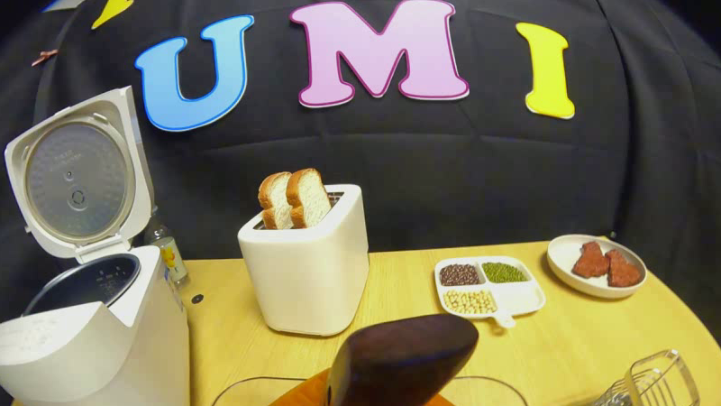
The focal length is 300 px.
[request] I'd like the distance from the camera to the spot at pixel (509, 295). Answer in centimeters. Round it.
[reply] 36
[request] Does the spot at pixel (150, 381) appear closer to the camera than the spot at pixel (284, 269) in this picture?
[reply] yes
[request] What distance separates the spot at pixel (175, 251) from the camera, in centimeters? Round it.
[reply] 47
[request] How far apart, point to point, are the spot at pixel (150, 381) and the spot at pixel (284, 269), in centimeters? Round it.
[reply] 20
